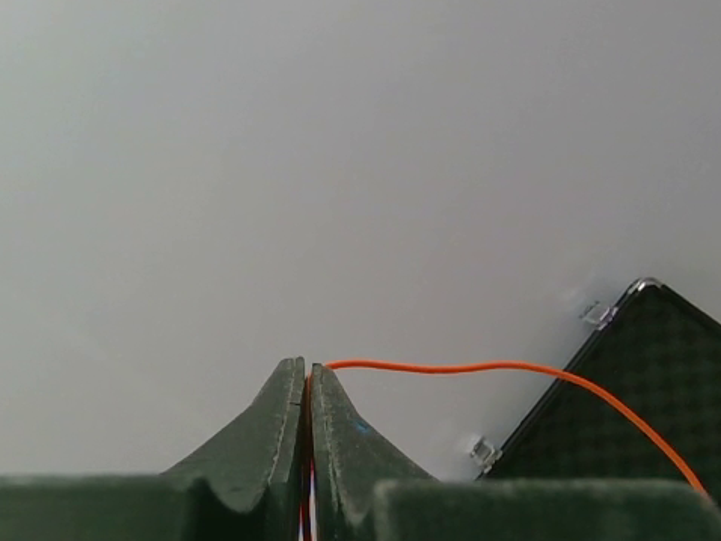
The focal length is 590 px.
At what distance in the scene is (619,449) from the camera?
60.3 cm

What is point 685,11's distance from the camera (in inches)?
24.50

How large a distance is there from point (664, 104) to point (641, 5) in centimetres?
9.9

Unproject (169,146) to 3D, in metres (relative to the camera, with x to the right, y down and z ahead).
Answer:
(-0.184, -0.119, 0.563)

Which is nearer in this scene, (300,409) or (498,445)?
(300,409)

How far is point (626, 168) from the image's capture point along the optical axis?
627 mm

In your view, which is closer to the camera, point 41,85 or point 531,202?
point 41,85

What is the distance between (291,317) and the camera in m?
0.593

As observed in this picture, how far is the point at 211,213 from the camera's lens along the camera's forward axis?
0.574 m

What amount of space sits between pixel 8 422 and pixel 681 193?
2.381 ft

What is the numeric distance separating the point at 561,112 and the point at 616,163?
77 millimetres

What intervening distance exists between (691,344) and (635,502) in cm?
65.2

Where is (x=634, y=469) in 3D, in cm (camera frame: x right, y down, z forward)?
(27.4, 20.0, 60.2)

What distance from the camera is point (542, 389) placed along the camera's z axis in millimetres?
634

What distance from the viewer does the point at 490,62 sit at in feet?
1.968

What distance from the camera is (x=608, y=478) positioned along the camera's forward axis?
23.71 inches

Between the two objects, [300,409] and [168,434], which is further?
[168,434]
